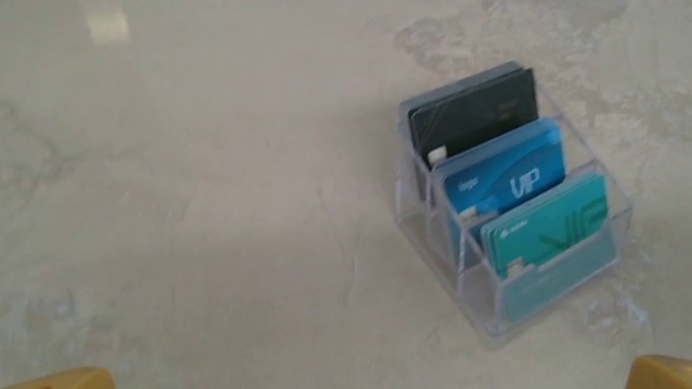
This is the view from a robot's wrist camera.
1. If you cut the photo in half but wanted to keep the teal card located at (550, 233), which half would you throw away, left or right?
left
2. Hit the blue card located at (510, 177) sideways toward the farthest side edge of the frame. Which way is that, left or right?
left
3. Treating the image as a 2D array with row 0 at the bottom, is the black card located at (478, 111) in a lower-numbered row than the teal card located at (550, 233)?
no
